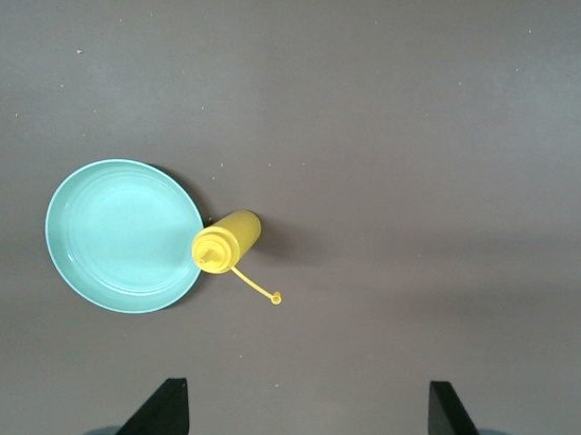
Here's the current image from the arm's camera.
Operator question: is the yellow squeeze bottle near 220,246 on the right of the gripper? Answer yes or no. No.
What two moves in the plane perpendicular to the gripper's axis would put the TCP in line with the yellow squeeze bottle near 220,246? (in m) Left: 0.100 m; up: 0.028 m.
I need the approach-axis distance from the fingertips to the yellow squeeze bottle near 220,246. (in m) Roughly 0.231 m.
